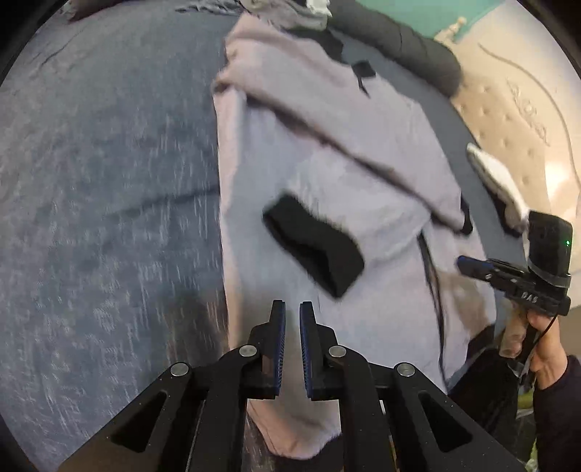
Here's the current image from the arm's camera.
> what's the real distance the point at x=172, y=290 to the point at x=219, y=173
around 10.2 cm
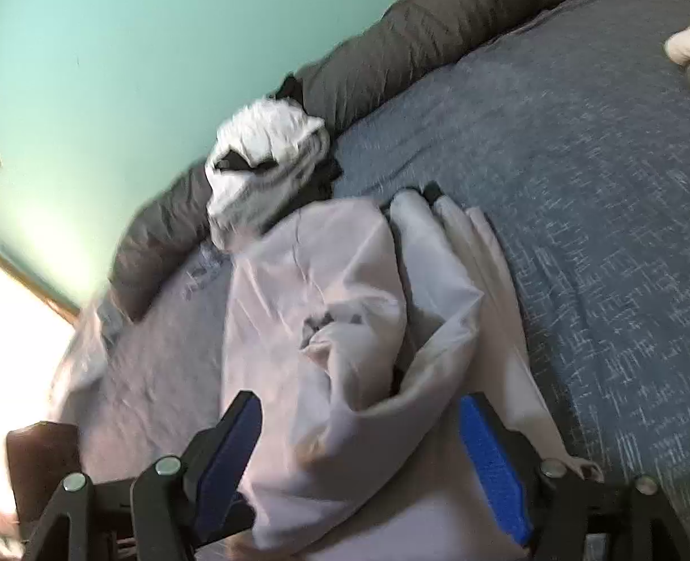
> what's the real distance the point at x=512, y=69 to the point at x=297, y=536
around 65.1 cm
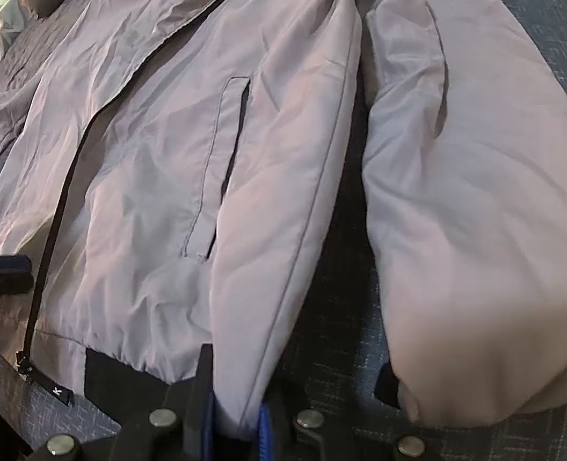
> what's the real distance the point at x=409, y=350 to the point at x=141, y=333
around 12.5 cm
